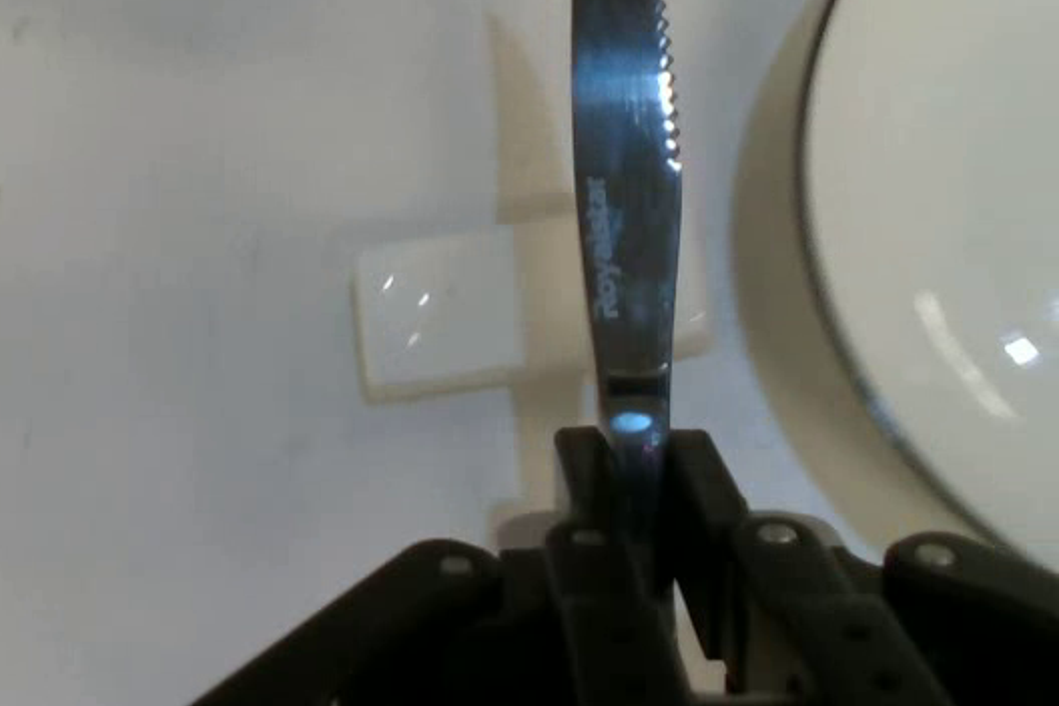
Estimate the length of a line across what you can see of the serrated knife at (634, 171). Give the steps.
Actual size ≈ 1.4 cm
Edges: (577, 175), (681, 168)
Size in the image = sqrt((681 - 577)^2 + (175 - 168)^2) = 104 px
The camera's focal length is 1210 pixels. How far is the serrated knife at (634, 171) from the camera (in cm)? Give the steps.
Depth = focal length * actual size / size in the image = 1210 * 1.4 / 104 = 16.3 cm
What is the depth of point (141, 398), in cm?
28.4
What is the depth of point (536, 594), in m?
0.135
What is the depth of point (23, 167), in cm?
30.1
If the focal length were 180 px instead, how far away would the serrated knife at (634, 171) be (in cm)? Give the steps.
Depth = focal length * actual size / size in the image = 180 * 1.4 / 104 = 2.4 cm
